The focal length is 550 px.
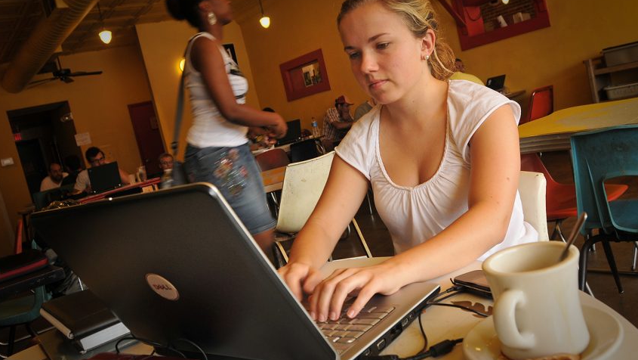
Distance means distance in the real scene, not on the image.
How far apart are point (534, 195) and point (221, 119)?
133 centimetres

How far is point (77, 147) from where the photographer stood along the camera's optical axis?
38.6 ft

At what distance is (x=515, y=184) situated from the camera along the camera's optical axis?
112 cm

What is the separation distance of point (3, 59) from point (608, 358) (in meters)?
12.6

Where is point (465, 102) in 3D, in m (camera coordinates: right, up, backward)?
(0.33, 0.18, -1.25)

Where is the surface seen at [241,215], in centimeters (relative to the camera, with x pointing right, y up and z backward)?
(-31, -14, -223)

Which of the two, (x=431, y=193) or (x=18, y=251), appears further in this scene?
(x=18, y=251)

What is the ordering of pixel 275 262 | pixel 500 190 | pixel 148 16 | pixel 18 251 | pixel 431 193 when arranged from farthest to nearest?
1. pixel 148 16
2. pixel 18 251
3. pixel 275 262
4. pixel 431 193
5. pixel 500 190

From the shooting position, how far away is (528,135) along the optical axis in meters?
2.64

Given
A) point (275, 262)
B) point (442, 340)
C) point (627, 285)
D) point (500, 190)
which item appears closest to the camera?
point (442, 340)

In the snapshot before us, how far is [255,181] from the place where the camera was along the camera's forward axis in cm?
228

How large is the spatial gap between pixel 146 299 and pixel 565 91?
24.2 ft

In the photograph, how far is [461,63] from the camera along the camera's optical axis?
7548 millimetres

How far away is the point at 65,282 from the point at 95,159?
14.7 feet

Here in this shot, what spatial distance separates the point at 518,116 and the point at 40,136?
1537cm

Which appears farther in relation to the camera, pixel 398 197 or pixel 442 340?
pixel 398 197

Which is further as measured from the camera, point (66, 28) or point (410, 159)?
point (66, 28)

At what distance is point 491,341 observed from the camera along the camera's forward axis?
24.9 inches

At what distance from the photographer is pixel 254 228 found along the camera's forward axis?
7.45ft

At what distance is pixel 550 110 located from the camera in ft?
19.9

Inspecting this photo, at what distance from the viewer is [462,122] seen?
123cm

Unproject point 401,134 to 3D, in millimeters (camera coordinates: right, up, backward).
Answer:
(208, 116, -1391)

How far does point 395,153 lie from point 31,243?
3309 mm
